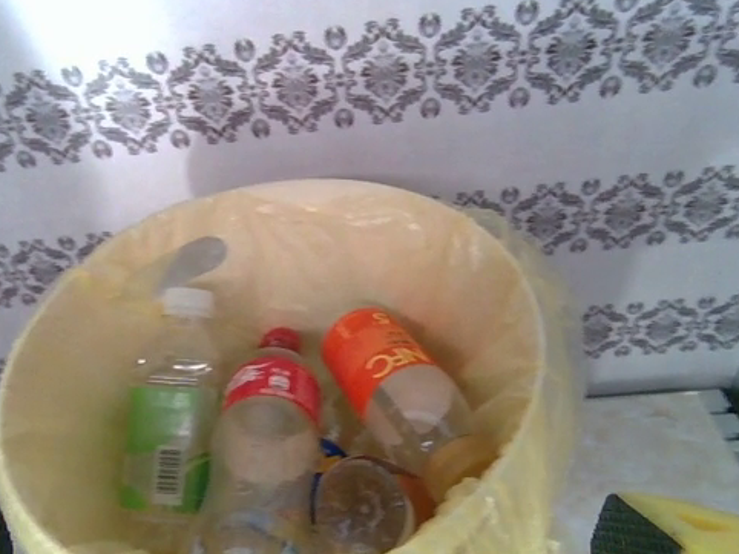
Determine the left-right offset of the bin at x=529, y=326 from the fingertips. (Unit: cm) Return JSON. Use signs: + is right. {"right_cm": 10.5}
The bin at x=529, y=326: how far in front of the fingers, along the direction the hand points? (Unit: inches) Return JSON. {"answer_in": 6.8}
